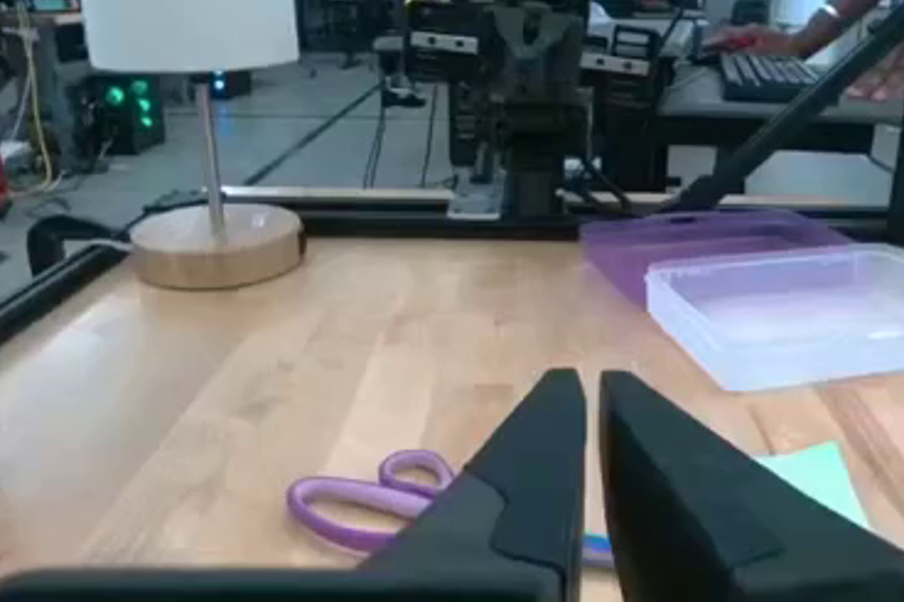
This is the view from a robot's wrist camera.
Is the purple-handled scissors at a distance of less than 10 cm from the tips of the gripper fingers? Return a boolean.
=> False
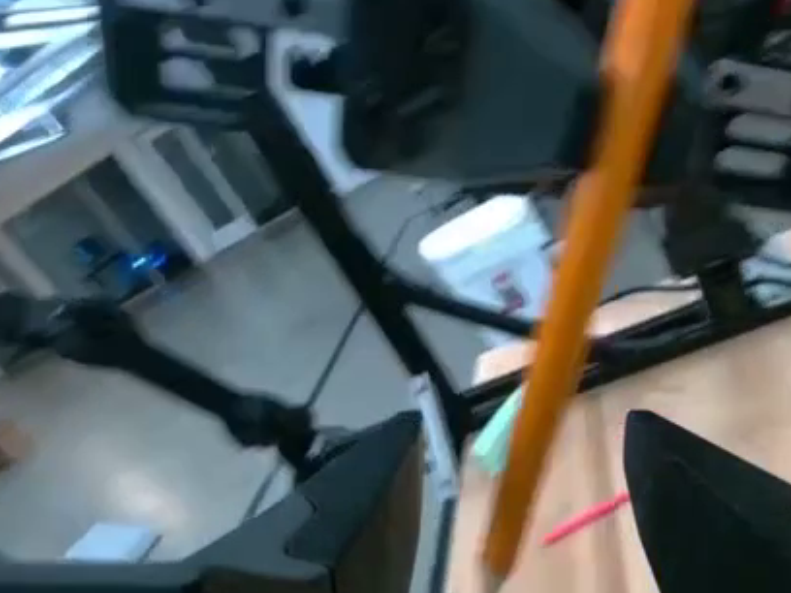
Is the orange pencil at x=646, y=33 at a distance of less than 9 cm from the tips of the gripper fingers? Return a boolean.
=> True
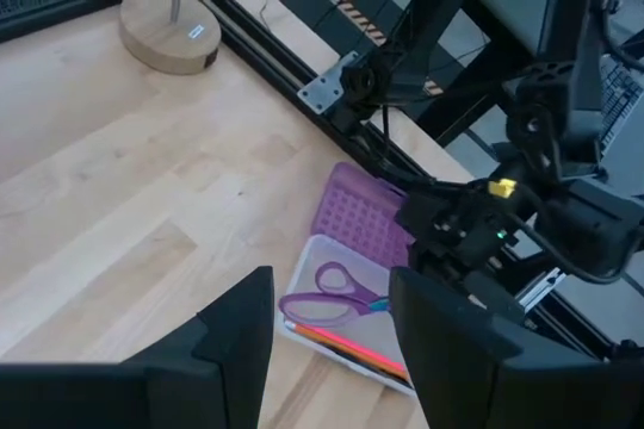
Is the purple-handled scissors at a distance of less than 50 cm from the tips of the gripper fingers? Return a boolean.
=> True
